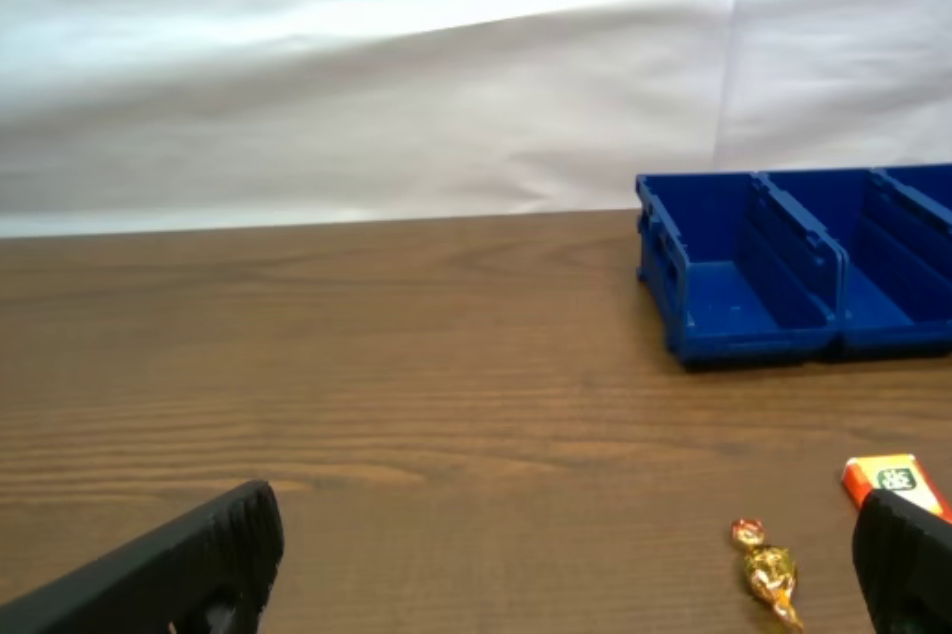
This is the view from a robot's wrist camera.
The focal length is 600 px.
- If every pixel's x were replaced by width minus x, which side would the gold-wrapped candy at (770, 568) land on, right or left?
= left
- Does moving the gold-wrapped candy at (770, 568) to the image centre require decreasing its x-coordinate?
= yes
